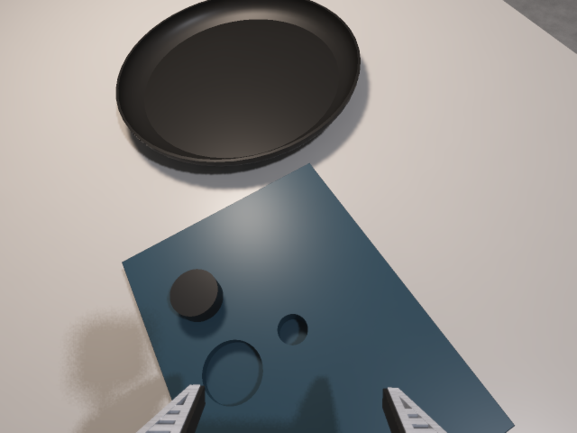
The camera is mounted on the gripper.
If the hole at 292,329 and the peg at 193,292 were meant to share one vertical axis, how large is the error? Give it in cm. 7
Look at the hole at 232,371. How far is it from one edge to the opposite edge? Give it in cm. 4
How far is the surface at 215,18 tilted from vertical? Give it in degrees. 57
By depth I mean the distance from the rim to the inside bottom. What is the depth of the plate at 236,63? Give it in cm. 2
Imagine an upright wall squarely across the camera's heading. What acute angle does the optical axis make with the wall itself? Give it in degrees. 30
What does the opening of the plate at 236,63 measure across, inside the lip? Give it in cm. 25
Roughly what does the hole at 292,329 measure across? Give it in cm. 2
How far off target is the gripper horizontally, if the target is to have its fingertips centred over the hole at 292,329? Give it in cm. 4
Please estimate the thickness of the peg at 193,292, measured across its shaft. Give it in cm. 3
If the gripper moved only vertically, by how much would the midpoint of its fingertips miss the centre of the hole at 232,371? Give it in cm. 5
